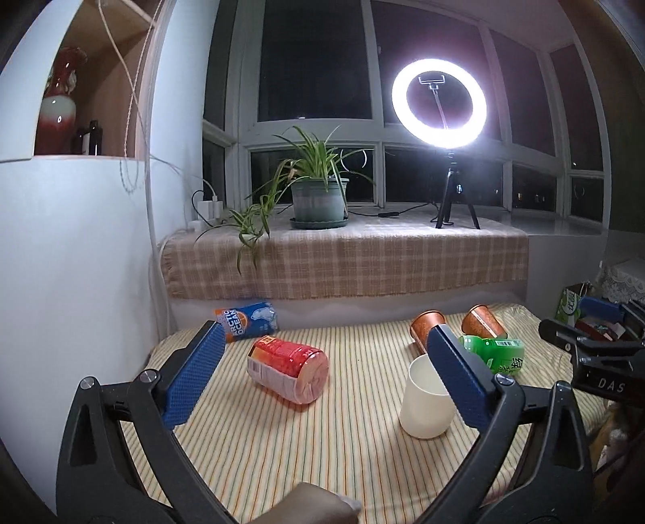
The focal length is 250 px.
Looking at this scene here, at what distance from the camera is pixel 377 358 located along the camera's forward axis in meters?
0.40

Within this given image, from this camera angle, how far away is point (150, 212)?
0.45 meters

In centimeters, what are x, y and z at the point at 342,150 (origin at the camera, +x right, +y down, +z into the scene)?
(9.7, -52.7, 117.0)

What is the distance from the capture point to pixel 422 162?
118.9 cm

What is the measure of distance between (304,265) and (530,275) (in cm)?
64.2

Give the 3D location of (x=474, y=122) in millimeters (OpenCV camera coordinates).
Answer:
(387, -340, 483)

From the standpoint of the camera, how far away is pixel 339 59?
1.01m

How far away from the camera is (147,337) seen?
421 millimetres

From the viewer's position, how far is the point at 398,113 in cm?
53.8

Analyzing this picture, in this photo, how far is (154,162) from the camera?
44.4 cm

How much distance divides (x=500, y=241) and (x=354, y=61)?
45.46 inches

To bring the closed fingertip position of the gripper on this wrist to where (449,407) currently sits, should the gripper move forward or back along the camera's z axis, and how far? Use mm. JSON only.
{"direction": "forward", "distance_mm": 73}

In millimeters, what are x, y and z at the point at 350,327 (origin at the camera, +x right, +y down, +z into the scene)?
(56, 151, 501)

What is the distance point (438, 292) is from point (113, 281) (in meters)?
0.68

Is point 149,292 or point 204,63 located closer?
point 149,292

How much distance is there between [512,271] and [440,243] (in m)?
0.26

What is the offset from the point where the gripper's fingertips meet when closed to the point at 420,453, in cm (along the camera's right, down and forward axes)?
(11.3, 19.5, 7.3)

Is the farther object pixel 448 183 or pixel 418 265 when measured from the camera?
pixel 448 183

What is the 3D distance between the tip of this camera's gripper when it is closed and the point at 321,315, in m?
0.41

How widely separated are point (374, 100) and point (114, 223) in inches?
47.73

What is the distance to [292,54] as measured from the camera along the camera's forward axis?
999mm

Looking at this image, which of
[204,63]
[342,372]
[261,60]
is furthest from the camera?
[261,60]

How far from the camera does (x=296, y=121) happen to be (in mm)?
1086

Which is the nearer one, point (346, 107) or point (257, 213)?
point (257, 213)

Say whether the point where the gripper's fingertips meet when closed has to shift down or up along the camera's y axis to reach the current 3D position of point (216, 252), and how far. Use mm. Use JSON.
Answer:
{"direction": "up", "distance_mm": 40}

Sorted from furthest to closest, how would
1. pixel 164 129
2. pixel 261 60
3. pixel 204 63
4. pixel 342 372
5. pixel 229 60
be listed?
pixel 261 60, pixel 229 60, pixel 204 63, pixel 164 129, pixel 342 372

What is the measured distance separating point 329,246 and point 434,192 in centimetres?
101.6
